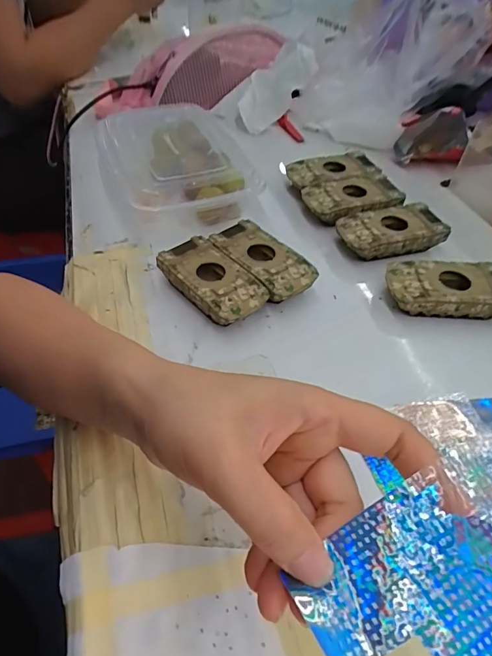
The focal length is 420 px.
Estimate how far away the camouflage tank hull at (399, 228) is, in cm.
40.1
